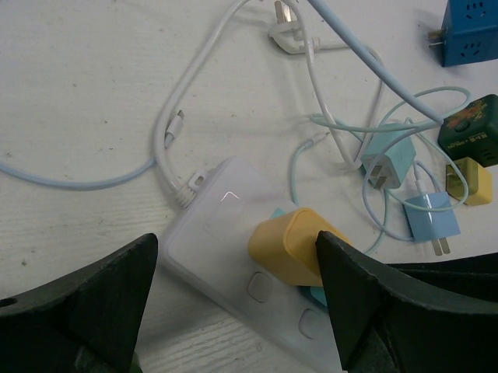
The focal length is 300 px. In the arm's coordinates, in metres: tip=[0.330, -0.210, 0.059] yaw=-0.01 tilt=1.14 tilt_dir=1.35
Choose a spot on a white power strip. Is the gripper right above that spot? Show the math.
White power strip: pixel (205, 242)
Going straight down, the gripper lands at: (219, 242)
Gap right in the image ≈ -0.009 m
Gap up in the image ≈ 0.000 m
Image right, in the arm's axes = (cos(yaw), sin(yaw)) = (cos(-0.01), sin(-0.01)) = (1.000, -0.010)
Image up, in the arm's axes = (-sin(yaw), cos(yaw)) = (0.010, 1.000)
Move = gap right · image right + gap up · image up = -0.009 · (1.000, -0.010) + 0.000 · (0.010, 1.000) = (-0.009, 0.000) m
New position = tip + move = (0.330, -0.210) + (-0.009, 0.000) = (0.321, -0.210) m
Distance to move = √((-0.009)² + 0.000²) = 0.009 m
Lined up (within 0.02 m)? 0.009 < 0.02, so yes
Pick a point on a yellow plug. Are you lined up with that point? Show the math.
Yellow plug: pixel (282, 241)
Going straight down, the gripper lands at: (219, 242)
Gap right in the image ≈ 0.018 m
Gap up in the image ≈ -0.002 m
Image right, in the arm's axes = (cos(yaw), sin(yaw)) = (cos(-0.01), sin(-0.01)) = (1.000, -0.010)
Image up, in the arm's axes = (-sin(yaw), cos(yaw)) = (0.010, 1.000)
Move = gap right · image right + gap up · image up = 0.018 · (1.000, -0.010) + (-0.002) · (0.010, 1.000) = (0.018, -0.002) m
New position = tip + move = (0.330, -0.210) + (0.018, -0.002) = (0.348, -0.212) m
Distance to move = √(0.018² + (-0.002)²) = 0.018 m
Lined up (within 0.02 m)? 0.018 < 0.02, so yes
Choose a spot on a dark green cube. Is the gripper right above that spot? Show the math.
Dark green cube: pixel (469, 132)
Going straight down, the gripper lands at: (219, 242)
Gap right in the image ≈ 0.277 m
Gap up in the image ≈ 0.126 m
Image right, in the arm's axes = (cos(yaw), sin(yaw)) = (cos(-0.01), sin(-0.01)) = (1.000, -0.010)
Image up, in the arm's axes = (-sin(yaw), cos(yaw)) = (0.010, 1.000)
Move = gap right · image right + gap up · image up = 0.277 · (1.000, -0.010) + 0.126 · (0.010, 1.000) = (0.278, 0.123) m
New position = tip + move = (0.330, -0.210) + (0.278, 0.123) = (0.608, -0.087) m
Distance to move = √(0.278² + 0.123²) = 0.304 m
Lined up (within 0.02 m)? 0.304 ≥ 0.02, so no
